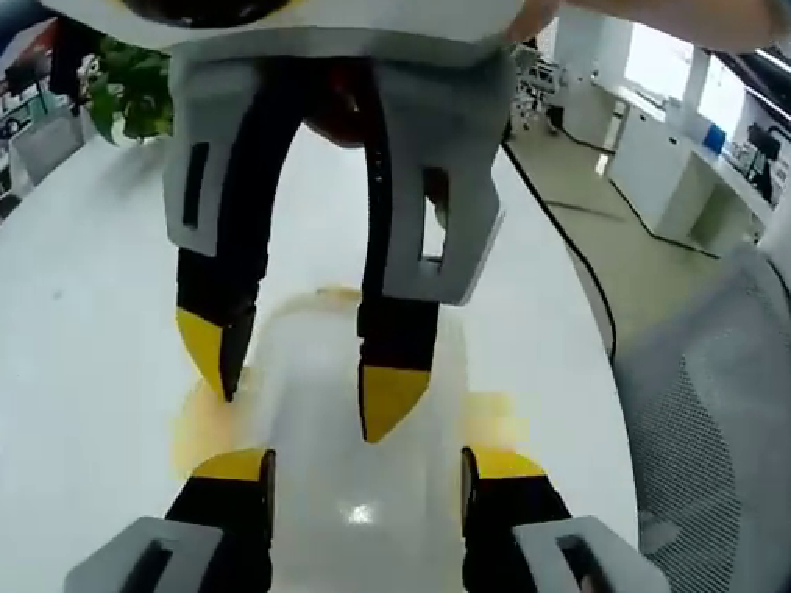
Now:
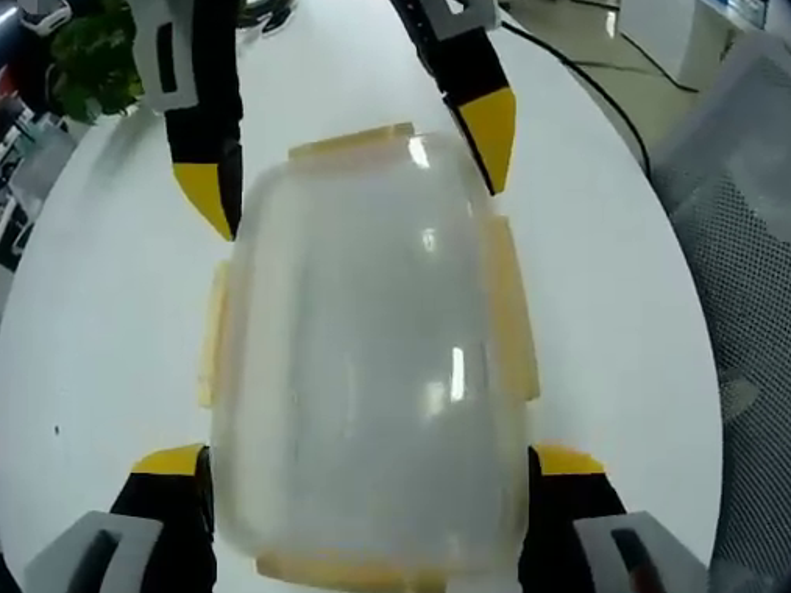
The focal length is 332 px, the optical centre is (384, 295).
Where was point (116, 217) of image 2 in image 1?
[104, 252]
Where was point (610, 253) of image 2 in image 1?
[568, 435]
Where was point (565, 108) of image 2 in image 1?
[556, 291]
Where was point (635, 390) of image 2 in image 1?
hidden
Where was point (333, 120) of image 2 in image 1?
[347, 253]
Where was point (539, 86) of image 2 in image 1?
[537, 264]
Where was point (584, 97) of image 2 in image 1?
[574, 280]
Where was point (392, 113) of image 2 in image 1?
hidden
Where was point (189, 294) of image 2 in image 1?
[175, 383]
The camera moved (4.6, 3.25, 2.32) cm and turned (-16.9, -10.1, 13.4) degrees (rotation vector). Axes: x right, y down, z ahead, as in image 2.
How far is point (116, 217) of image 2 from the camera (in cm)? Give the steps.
Match in image 1: (104, 252)
Lens distortion: too large to triangulate
Depth ≈ 33.8 cm
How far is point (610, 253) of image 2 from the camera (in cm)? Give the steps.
Match in image 1: (568, 435)
Lens distortion: too large to triangulate
Depth ≈ 16.5 cm
